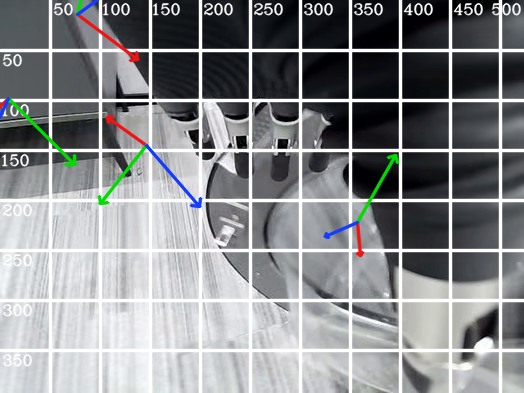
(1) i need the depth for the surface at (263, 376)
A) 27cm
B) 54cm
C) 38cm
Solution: B)
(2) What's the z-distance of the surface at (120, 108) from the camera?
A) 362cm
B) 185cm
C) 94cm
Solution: C)
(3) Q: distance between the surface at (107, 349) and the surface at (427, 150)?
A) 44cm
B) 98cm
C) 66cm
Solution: C)
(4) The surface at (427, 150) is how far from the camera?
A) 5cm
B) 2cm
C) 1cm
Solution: A)
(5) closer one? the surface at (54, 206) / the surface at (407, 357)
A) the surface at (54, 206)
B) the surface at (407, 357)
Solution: B)
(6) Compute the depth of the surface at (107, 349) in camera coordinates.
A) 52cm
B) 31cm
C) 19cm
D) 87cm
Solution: A)
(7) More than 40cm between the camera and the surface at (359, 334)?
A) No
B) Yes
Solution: A)
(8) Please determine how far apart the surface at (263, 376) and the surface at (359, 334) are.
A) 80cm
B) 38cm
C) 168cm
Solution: B)
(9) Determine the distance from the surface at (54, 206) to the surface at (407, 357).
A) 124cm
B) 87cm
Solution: B)
